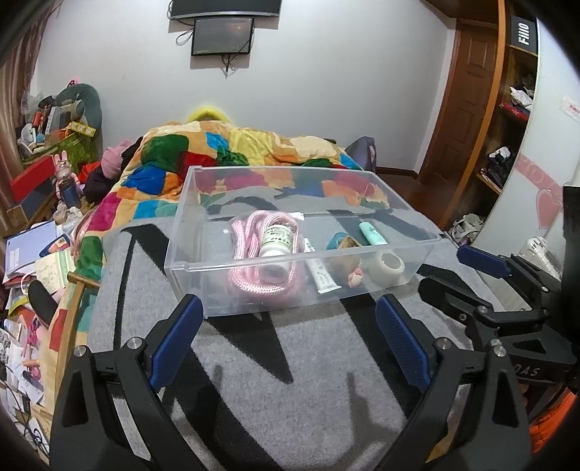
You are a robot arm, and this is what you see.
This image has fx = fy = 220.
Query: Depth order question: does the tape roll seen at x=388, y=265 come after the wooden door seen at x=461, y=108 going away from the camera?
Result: No.
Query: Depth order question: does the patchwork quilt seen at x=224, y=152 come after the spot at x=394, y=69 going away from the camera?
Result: No.
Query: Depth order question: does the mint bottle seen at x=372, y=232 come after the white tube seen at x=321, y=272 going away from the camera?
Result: Yes.
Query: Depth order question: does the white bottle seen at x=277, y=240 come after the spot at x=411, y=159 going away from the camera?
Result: No.
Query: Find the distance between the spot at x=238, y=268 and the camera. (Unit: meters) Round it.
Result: It's roughly 0.14 meters from the lens.
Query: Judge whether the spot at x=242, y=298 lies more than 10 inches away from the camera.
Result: No.
